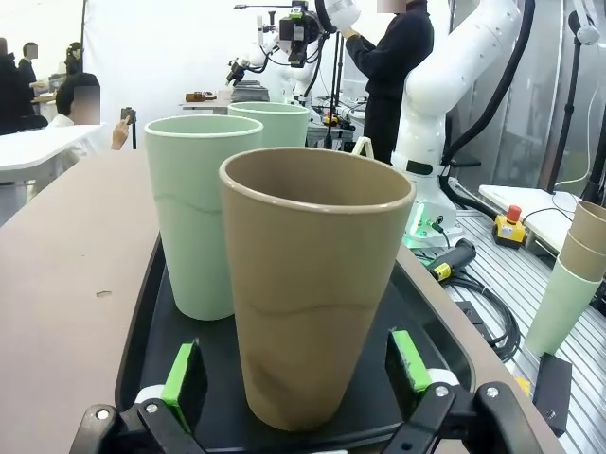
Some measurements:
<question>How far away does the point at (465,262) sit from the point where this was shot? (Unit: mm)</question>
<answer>634 mm</answer>
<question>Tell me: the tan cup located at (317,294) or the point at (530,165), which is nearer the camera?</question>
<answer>the tan cup located at (317,294)</answer>
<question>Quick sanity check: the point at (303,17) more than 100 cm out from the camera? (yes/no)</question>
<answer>no</answer>
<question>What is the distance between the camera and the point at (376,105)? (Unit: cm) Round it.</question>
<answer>148 cm</answer>
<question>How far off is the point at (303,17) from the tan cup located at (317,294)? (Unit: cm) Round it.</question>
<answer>65 cm</answer>
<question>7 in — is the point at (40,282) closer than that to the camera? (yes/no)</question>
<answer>no</answer>
